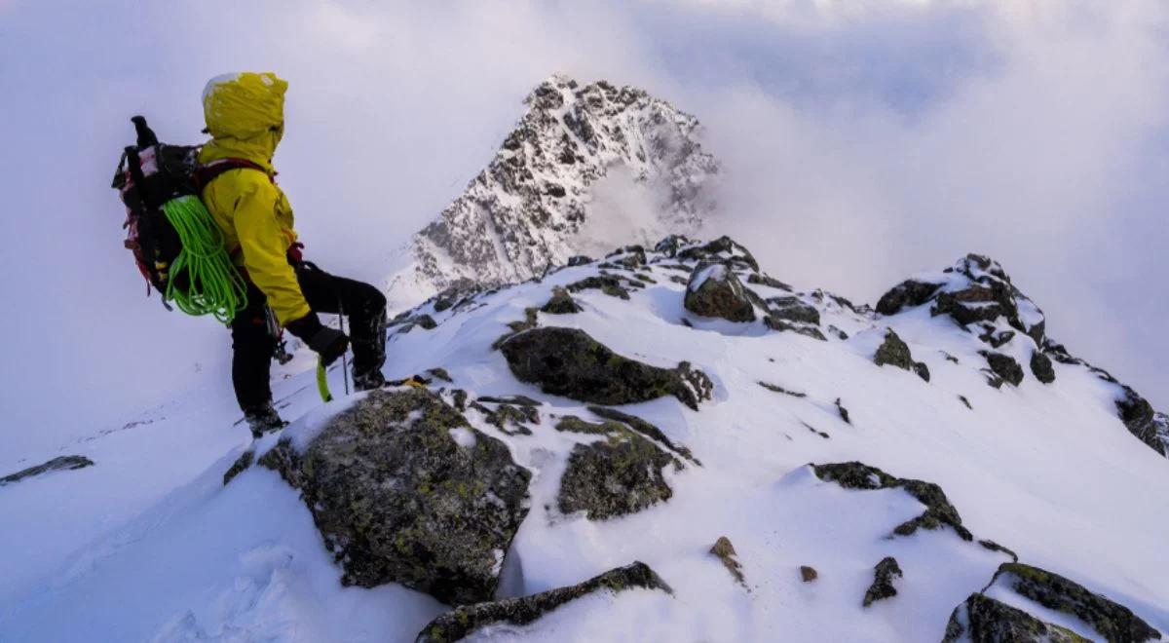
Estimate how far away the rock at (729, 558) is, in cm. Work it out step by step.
Endpoints: (710, 547), (745, 584)
Physical size: about 38.1 cm
Size in the image = sqrt((745 - 710)^2 + (584 - 547)^2) = 51 px
Focal length: about 580 px
Distance from the camera = focal length * physical size / size in the image = 580 * 38.1 / 51 = 433.3 cm
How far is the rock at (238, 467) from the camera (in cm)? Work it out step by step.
Endpoints: (254, 450), (222, 484)
Physical size: about 38.1 cm
Size in the image = sqrt((254 - 222)^2 + (484 - 450)^2) = 47 px
Distance from the camera = focal length * physical size / size in the image = 580 * 38.1 / 47 = 470.2 cm
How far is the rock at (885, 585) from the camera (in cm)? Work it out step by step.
Endpoints: (887, 556), (870, 606)
Physical size: about 39.8 cm
Size in the image = sqrt((887 - 870)^2 + (606 - 556)^2) = 53 px
Distance from the camera = focal length * physical size / size in the image = 580 * 39.8 / 53 = 435.5 cm
